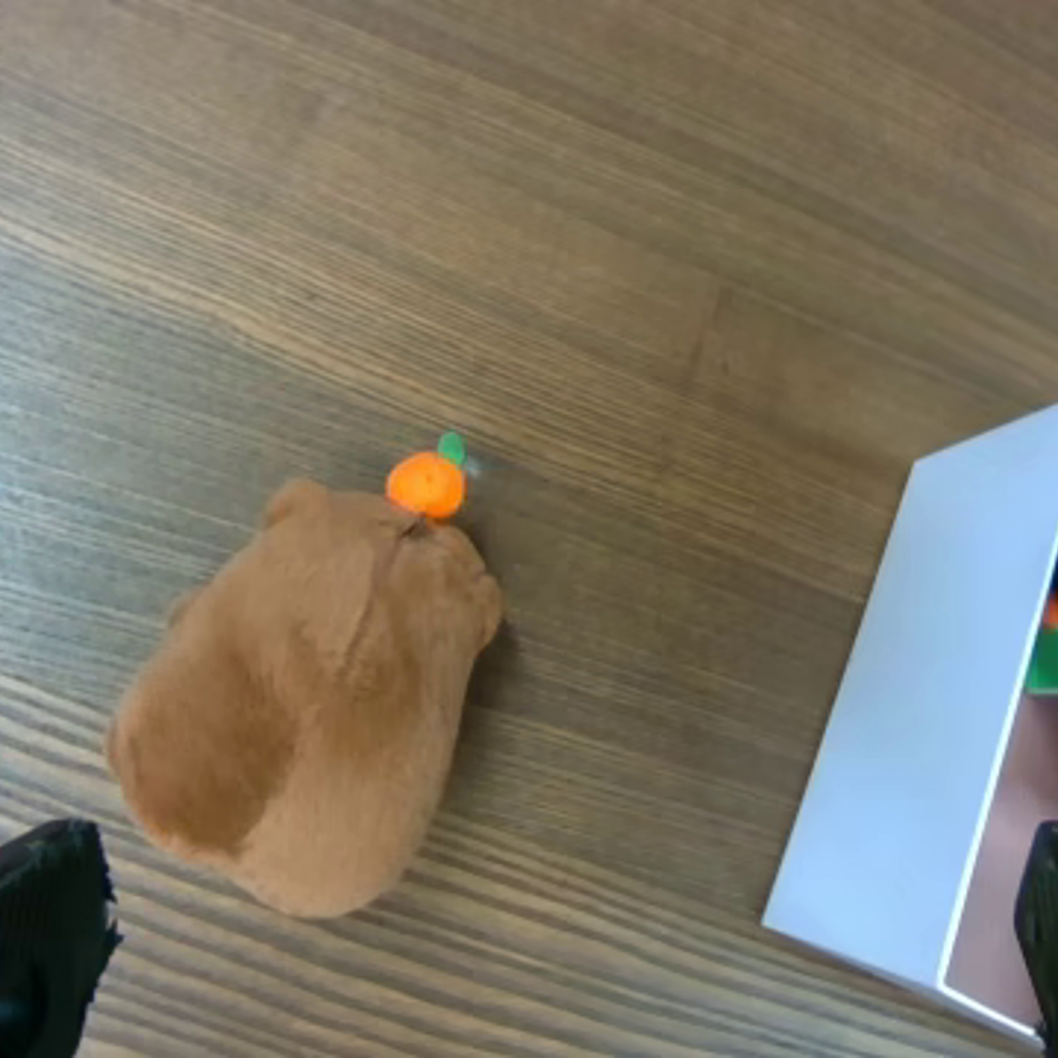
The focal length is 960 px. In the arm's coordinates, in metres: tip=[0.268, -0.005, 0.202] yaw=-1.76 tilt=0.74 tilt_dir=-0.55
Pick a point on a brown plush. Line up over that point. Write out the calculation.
Brown plush: pixel (283, 733)
Going straight down, the gripper lands at: (385, 797)
Offset right in the image ≈ -0.025 m
Offset up in the image ≈ 0.015 m
Image right, in the arm's axes = (cos(yaw), sin(yaw)) = (cos(-1.76), sin(-1.76)) = (-0.188, -0.982)
Image up, in the arm's axes = (-sin(yaw), cos(yaw)) = (0.982, -0.188)
Move = offset right × image right + offset up × image up = -0.025 × (-0.188, -0.982) + 0.015 × (0.982, -0.188) = (0.019, 0.022) m
Target = tip + move = (0.268, -0.005) + (0.019, 0.022) = (0.287, 0.017) m
Distance to move = √(0.019² + 0.022²) = 0.029 m
Lined up to begin with (within 0.02 m)? 0.029 ≥ 0.02, so no
